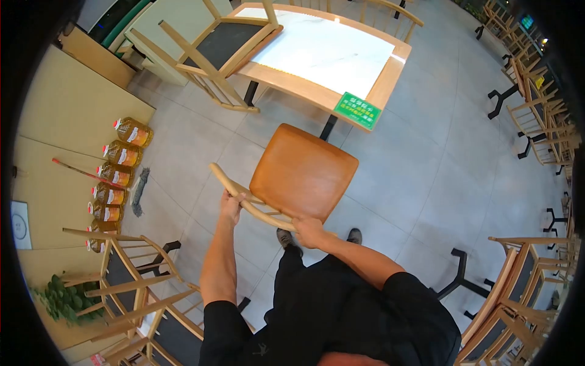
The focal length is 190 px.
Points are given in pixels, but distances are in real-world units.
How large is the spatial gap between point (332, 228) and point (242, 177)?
80.6 centimetres

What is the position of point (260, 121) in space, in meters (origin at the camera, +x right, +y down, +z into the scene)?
(-0.315, -0.554, 1.426)

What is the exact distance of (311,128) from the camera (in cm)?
140.9

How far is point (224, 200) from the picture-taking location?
20.67 inches

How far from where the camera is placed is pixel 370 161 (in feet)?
4.210

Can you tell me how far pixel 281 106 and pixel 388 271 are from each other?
1.404 m

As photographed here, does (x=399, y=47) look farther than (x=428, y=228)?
No

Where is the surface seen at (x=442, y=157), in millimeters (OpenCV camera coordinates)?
(1161, -274, 1188)

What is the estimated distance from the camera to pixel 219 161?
1.436 metres

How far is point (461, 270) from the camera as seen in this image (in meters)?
0.966

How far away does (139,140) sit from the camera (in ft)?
4.457

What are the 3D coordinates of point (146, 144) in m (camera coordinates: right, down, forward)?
(-1.686, -0.514, 1.510)

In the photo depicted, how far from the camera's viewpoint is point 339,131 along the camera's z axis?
1.313 m

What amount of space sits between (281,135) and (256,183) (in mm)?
273

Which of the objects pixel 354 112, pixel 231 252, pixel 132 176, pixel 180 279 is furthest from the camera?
pixel 132 176

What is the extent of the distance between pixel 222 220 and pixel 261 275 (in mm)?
952

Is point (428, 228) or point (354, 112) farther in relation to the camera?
point (428, 228)

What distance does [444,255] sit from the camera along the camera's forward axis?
1.158 meters

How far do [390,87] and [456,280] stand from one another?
1.451 m

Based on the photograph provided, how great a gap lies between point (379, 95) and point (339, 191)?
0.466 meters

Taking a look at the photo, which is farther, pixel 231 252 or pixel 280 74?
pixel 280 74

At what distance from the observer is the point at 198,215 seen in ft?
4.620

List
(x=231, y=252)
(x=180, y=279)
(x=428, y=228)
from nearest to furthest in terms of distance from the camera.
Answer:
(x=231, y=252) → (x=180, y=279) → (x=428, y=228)
